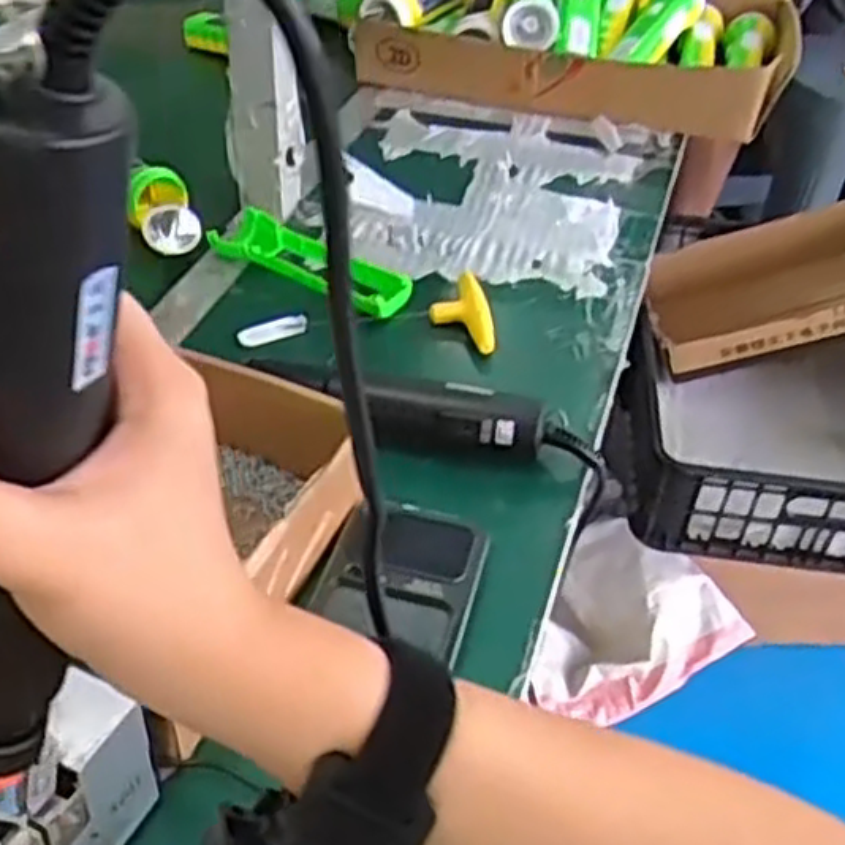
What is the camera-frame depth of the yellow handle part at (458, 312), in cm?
75.3
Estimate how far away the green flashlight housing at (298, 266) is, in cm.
79.4
